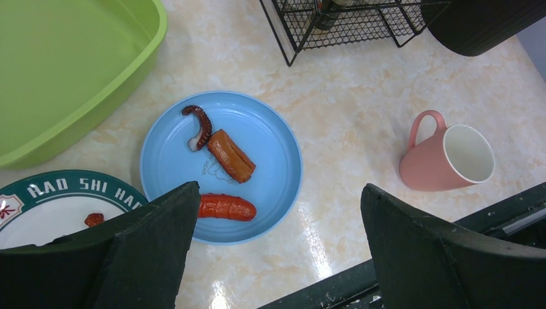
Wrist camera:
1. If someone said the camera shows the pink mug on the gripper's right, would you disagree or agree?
agree
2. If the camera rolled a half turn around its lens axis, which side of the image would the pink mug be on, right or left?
left
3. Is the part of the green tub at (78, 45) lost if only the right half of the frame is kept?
yes
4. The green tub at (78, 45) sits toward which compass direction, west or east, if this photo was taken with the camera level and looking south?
east
